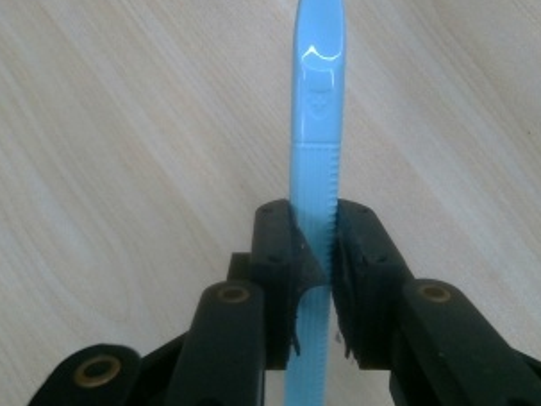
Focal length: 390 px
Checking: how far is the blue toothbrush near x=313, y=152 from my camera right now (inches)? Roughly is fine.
~3 inches
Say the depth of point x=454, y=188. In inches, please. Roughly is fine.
~6 inches
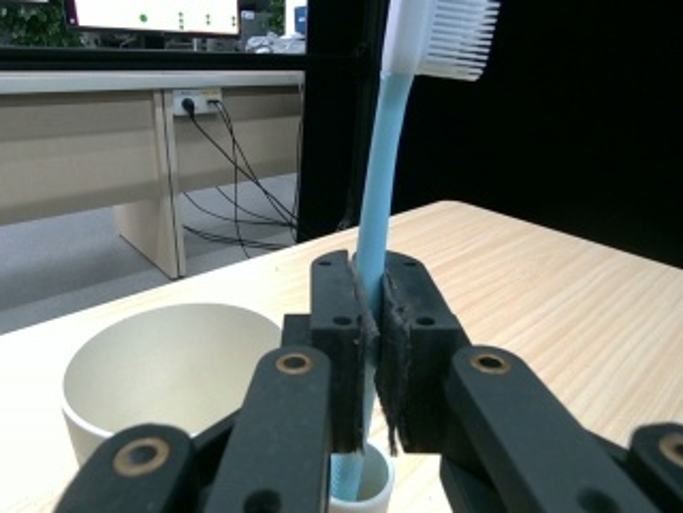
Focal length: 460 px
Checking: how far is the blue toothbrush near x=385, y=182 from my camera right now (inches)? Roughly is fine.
~4 inches
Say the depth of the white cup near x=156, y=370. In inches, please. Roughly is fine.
~7 inches
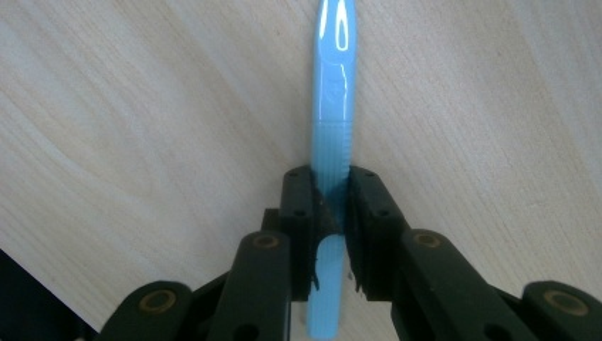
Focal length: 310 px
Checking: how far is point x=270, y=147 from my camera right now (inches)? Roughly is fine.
~4 inches
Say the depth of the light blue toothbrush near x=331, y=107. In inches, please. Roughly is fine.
~3 inches
